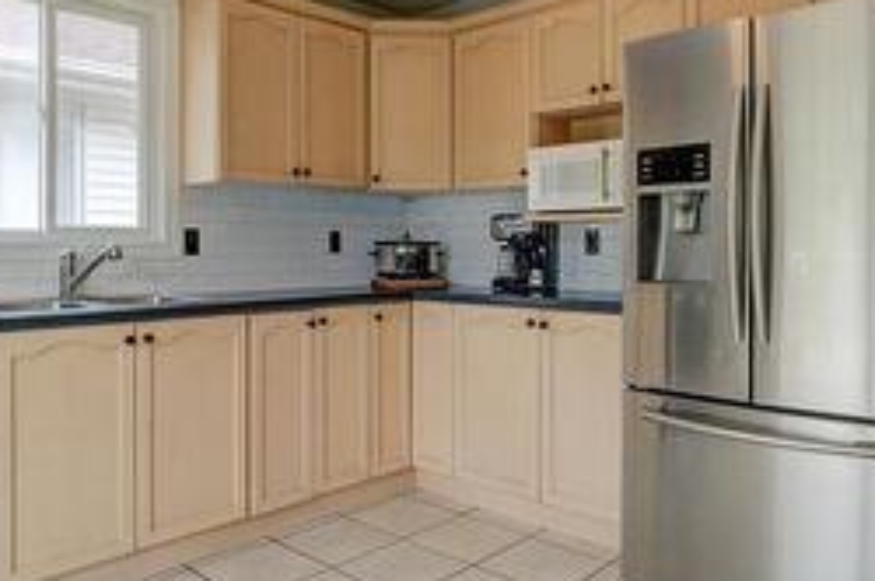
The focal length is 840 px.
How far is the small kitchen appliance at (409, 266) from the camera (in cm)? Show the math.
Endpoints: (371, 262), (446, 262)
Actual size ~ 36.6 cm
Size in the image = 446 - 371 = 75 px
Distance = focal length * actual size / size in the image = 840 * 36.6 / 75 = 409.9 cm
